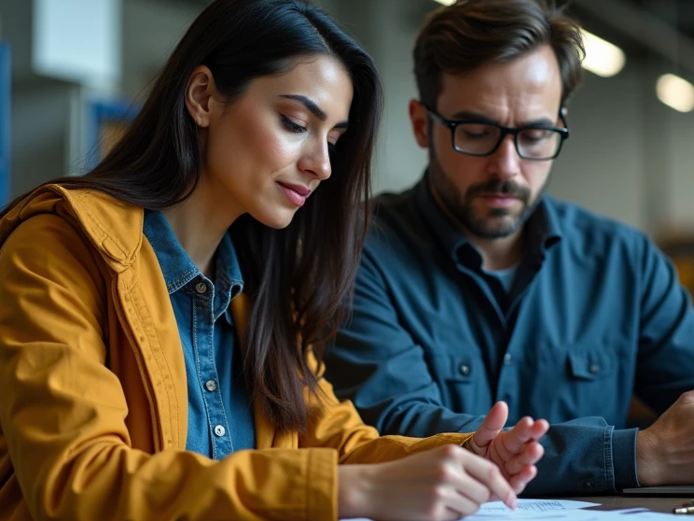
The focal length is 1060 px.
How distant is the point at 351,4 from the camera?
9774 mm

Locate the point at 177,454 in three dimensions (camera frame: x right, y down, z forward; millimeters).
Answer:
(-168, 192, 1053)

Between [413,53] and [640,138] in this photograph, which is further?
[640,138]

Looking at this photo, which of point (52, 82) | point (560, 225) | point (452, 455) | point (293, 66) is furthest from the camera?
point (52, 82)

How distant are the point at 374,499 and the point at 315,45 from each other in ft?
2.31

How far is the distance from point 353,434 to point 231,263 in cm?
31

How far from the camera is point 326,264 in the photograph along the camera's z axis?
5.47 feet

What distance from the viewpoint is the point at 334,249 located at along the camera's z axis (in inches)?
65.8

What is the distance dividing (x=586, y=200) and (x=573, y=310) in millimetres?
10974

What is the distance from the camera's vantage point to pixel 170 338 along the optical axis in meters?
1.28

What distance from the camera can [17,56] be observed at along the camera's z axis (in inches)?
189

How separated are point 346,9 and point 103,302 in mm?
8747

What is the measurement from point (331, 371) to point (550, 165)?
0.59 meters

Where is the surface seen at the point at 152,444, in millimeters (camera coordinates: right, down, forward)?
(-232, 220, 1264)

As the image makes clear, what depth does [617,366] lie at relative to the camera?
6.38 feet

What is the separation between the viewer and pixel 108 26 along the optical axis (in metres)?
5.15

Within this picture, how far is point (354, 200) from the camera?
5.53 feet

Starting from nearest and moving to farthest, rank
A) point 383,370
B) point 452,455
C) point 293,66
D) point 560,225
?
point 452,455 → point 293,66 → point 383,370 → point 560,225

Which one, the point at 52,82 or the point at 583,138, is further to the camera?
the point at 583,138

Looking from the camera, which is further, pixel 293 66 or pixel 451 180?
pixel 451 180

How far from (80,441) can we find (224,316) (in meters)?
0.50

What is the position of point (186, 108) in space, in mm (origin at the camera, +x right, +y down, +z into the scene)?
(-226, -213, 1491)

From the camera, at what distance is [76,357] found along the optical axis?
1122 mm
